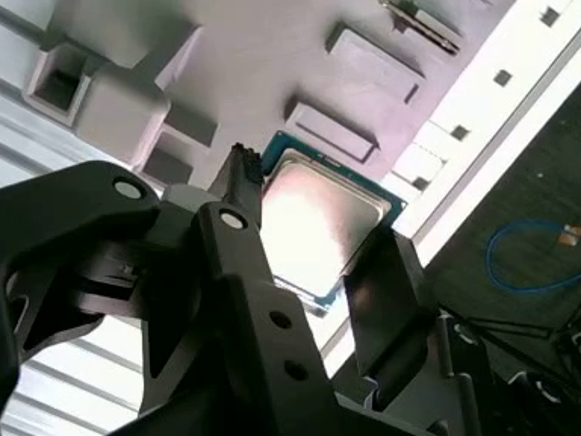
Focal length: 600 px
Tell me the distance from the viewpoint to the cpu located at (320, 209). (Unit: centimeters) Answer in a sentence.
From the viewpoint of this photo, the cpu located at (320, 209) is 16.1 cm away.
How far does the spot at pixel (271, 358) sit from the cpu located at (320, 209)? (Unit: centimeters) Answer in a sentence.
The distance from the cpu located at (320, 209) to the spot at pixel (271, 358) is 8.4 cm.
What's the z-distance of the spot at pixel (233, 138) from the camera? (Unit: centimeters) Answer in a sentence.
By my estimate, the spot at pixel (233, 138) is 37.2 cm from the camera.
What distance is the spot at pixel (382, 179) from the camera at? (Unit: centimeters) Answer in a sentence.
The distance between the lens and the spot at pixel (382, 179) is 38.7 cm.
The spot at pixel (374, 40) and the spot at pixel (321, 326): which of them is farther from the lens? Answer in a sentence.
Of the spot at pixel (374, 40) and the spot at pixel (321, 326), the camera is farther from the spot at pixel (321, 326).
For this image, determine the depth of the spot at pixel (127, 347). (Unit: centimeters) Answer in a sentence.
The spot at pixel (127, 347) lies at roughly 45.4 cm from the camera.
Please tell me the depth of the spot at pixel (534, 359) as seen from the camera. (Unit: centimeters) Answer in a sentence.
The estimated depth of the spot at pixel (534, 359) from the camera is 145.8 cm.
